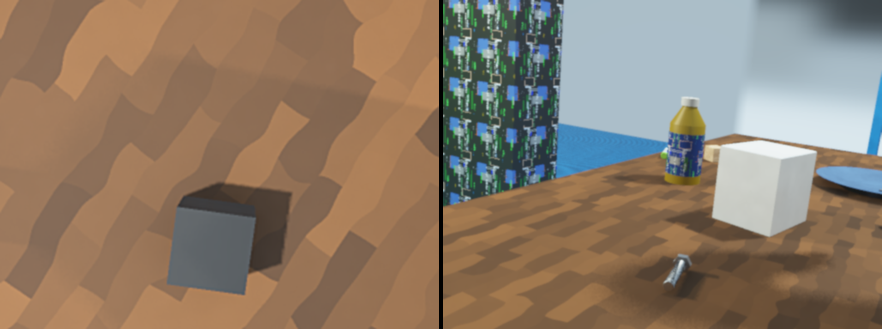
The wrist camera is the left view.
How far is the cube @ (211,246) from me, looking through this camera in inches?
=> Roughly 14.4 inches.
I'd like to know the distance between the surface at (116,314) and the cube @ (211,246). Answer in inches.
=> Roughly 3.3 inches.
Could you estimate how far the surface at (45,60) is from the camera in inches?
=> Roughly 15.7 inches.
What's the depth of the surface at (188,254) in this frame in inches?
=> Roughly 14.4 inches.
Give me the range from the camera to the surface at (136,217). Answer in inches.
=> Roughly 16.0 inches.
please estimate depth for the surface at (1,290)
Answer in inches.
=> Roughly 16.2 inches.
